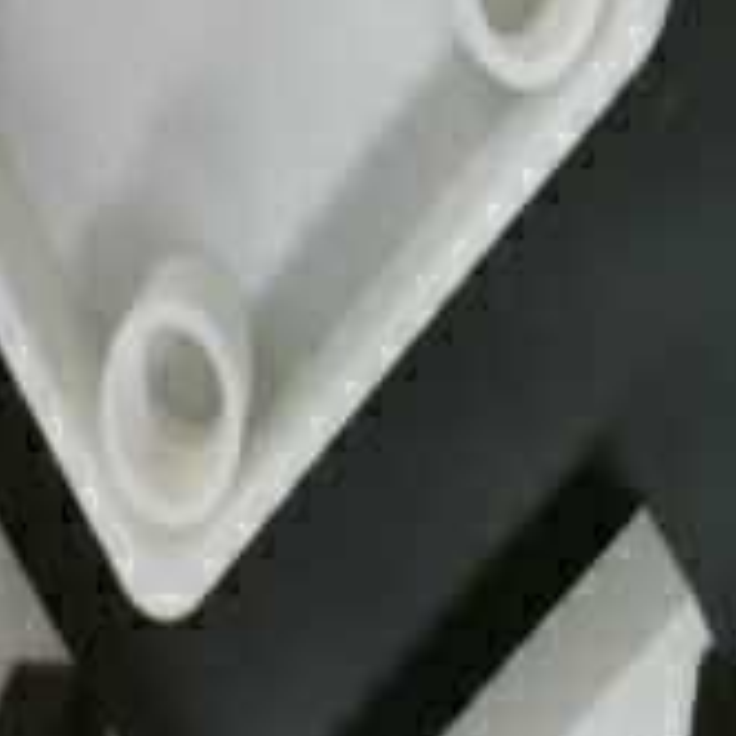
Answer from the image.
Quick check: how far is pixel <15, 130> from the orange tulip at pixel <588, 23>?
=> Orange tulip not visible.
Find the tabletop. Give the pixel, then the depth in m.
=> <516, 348>, 0.199 meters
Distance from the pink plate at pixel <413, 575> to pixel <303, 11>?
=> No pink plate in this image.
